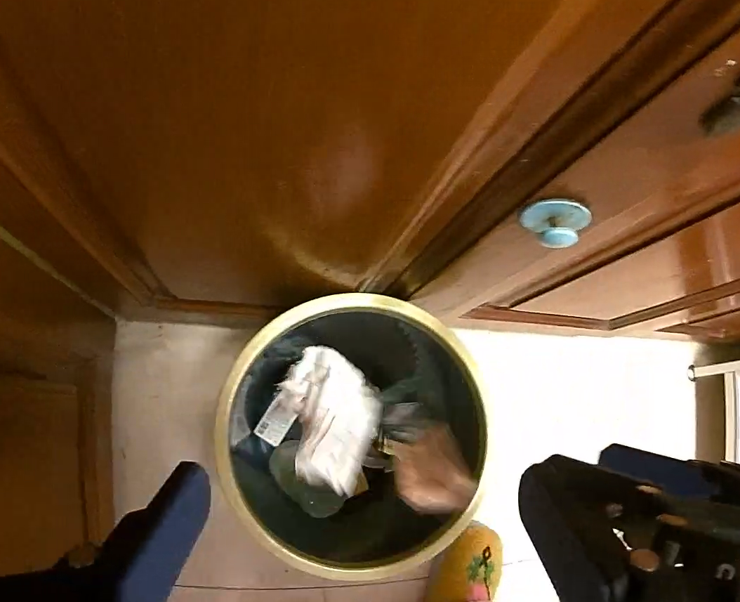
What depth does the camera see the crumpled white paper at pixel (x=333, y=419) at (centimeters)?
approximately 46.7 cm
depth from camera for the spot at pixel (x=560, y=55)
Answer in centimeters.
approximately 11.6 cm
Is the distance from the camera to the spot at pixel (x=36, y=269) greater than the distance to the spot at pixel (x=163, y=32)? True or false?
true
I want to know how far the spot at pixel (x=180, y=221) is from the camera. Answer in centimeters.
approximately 24.7 cm
